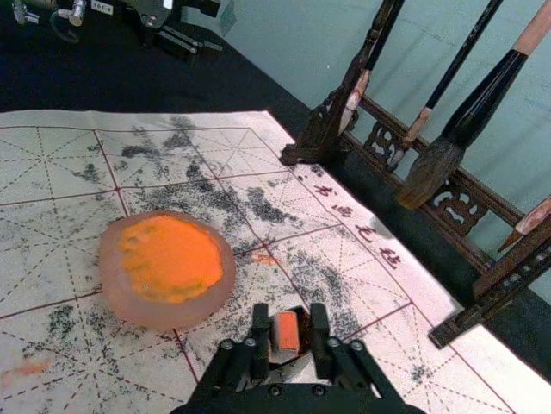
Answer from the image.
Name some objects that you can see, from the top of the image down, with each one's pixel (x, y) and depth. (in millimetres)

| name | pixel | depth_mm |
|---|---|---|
| calligraphy brush | [353, 101] | 361 |
| calligraphy brush | [432, 168] | 278 |
| dark wooden brush rack | [457, 207] | 294 |
| calligraphy brush | [531, 220] | 237 |
| bowl of orange paint | [159, 270] | 230 |

